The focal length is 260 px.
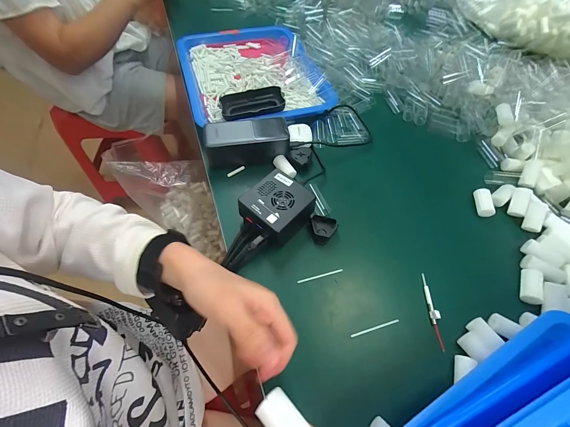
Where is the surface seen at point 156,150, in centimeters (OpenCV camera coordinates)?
(-46.0, -22.7, 93.6)

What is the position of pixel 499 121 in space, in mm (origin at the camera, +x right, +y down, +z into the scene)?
(366, -157, 447)

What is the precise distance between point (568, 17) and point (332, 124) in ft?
2.012

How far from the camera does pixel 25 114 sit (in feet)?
5.191

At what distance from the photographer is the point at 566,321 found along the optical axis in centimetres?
25.8

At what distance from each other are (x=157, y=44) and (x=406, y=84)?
766 mm

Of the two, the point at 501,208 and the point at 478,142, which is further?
the point at 478,142

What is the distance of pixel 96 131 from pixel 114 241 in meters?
0.815

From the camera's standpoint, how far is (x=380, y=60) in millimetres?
592

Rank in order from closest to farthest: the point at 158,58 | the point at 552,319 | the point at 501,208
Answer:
the point at 552,319 < the point at 501,208 < the point at 158,58

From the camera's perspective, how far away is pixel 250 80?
541 millimetres

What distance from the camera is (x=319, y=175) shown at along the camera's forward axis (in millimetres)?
405

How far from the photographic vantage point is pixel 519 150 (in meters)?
0.427

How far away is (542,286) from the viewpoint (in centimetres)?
31.2

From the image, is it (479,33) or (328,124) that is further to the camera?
(479,33)

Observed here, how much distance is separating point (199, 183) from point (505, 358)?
1022 mm

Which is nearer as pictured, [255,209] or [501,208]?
[255,209]

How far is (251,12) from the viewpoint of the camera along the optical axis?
2.475ft

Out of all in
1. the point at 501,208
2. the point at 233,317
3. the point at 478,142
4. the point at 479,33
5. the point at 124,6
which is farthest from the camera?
the point at 479,33

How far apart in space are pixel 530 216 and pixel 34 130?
2.361 m

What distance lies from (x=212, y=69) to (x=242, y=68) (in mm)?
62

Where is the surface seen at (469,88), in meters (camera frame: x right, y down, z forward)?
(0.345, -0.234, 0.490)

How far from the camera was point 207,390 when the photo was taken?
0.493 meters
